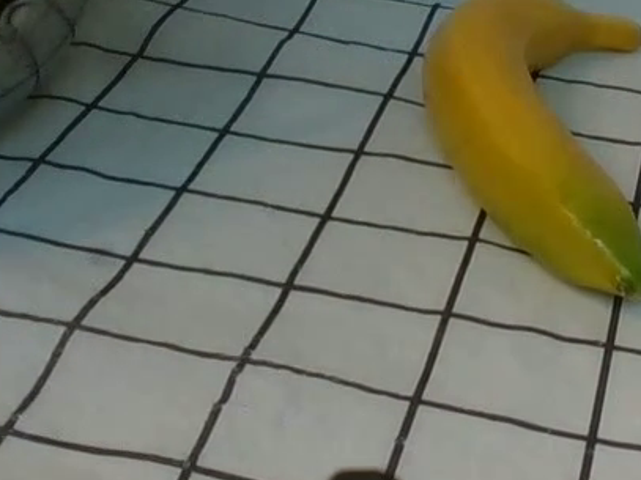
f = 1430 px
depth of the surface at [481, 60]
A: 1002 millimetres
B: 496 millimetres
B: 496 millimetres
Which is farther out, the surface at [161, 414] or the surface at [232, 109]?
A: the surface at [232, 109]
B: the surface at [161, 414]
A: the surface at [232, 109]
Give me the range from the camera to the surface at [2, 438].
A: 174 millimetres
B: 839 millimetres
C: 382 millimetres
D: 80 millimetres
C: 382 millimetres
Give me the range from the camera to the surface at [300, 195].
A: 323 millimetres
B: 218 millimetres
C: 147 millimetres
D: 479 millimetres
D: 479 millimetres
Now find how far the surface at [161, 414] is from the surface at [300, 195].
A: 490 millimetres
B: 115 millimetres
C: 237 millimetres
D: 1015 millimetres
B: 115 millimetres
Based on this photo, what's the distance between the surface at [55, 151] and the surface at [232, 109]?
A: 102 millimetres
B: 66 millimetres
B: 66 millimetres
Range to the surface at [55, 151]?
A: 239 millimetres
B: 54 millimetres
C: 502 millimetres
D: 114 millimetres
C: 502 millimetres
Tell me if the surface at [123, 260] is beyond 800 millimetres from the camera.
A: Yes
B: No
B: No
